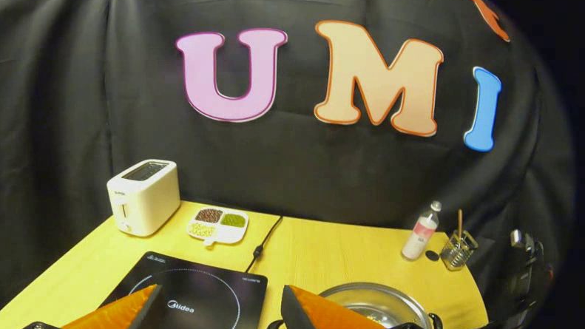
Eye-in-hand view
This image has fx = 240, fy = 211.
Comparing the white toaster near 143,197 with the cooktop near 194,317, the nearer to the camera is the cooktop.
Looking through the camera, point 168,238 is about 48.5 cm away.
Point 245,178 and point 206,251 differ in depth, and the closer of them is point 206,251.
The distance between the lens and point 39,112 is 35.3 cm.
